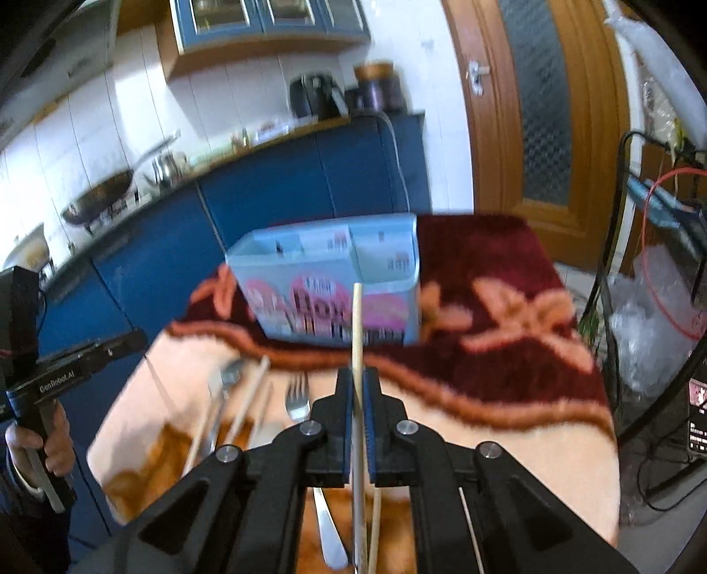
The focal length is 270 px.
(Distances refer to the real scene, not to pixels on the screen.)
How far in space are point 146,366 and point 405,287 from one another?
0.386 metres

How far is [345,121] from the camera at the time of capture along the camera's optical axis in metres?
0.870

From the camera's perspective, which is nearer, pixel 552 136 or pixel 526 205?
pixel 552 136

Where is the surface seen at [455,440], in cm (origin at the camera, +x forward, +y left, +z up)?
(17.4, -7.5, -10.0)

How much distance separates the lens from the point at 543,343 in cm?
21.2

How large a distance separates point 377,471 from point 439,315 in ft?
0.801

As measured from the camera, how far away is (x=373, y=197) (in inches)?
46.71

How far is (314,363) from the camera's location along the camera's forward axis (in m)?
0.262

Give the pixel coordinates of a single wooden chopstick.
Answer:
[357,349]

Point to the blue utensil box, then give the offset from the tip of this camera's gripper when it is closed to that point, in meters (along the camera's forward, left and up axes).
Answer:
[336, 287], offset (0.104, 0.016, 0.053)

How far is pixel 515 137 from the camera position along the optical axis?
3.007ft

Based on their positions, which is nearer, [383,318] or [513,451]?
[513,451]

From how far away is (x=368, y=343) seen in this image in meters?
0.271

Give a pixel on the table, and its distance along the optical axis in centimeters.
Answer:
(530, 424), 16.4 centimeters

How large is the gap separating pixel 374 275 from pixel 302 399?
0.469ft

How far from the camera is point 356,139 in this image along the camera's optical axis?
989mm

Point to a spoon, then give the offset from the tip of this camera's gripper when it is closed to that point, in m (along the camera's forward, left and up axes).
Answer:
(228, 380), offset (0.120, 0.130, -0.039)

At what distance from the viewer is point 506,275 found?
30.1 cm

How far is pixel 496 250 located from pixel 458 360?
211 millimetres

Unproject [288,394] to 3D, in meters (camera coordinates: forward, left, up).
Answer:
(0.231, 0.060, -0.079)

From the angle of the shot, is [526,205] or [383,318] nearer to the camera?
[383,318]
